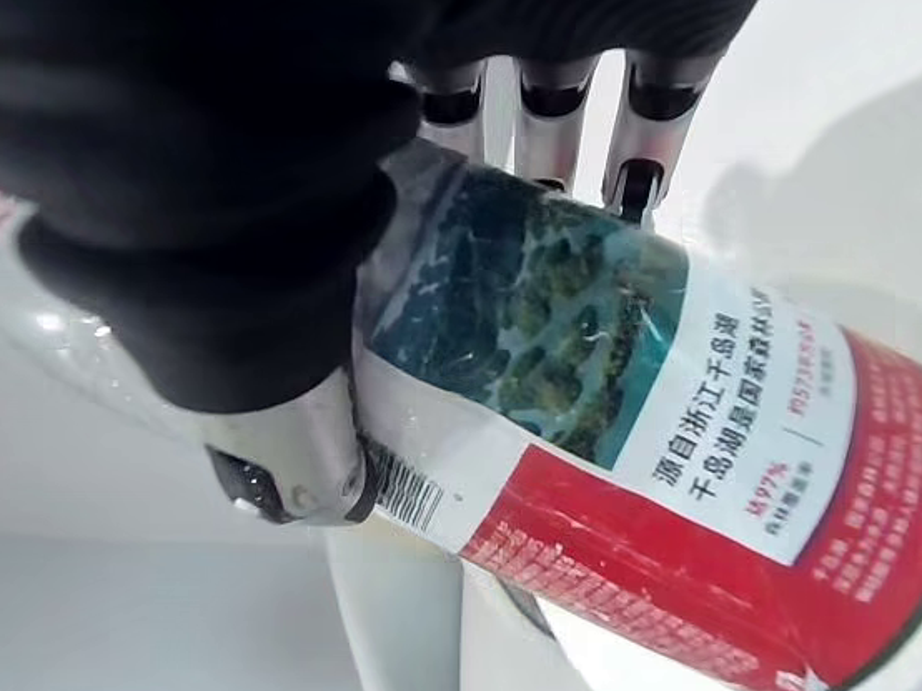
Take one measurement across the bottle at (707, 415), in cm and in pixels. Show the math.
Physical span ≈ 6.3 cm
Edge pixels: (608, 629), (766, 289)
Span in pixels = √((766 - 608)² + (629 - 289)²) = 375 px
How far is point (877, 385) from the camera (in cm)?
7.9
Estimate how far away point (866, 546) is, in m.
0.071
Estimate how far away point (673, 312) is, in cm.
7.8
